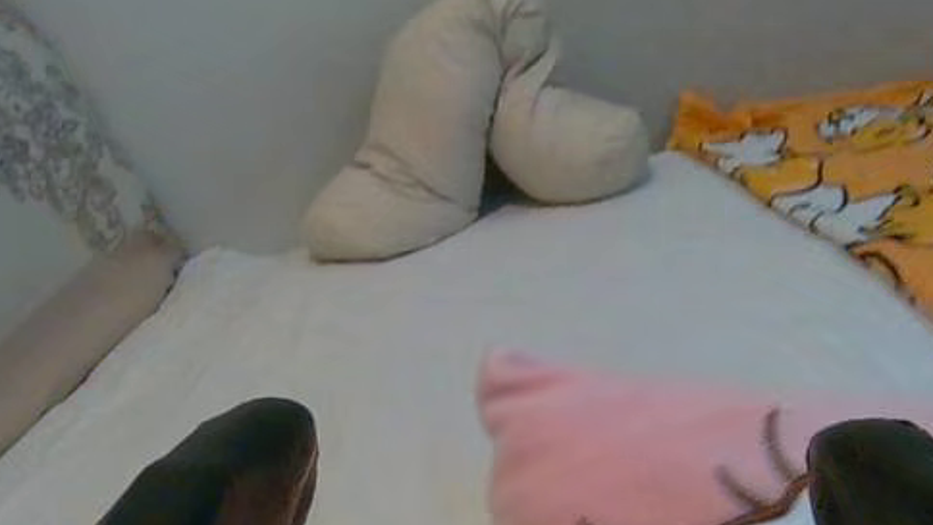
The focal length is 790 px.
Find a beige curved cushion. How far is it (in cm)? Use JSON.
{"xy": [465, 118], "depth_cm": 105.1}
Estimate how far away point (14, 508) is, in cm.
66.8
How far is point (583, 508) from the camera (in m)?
0.24
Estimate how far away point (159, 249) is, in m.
1.26
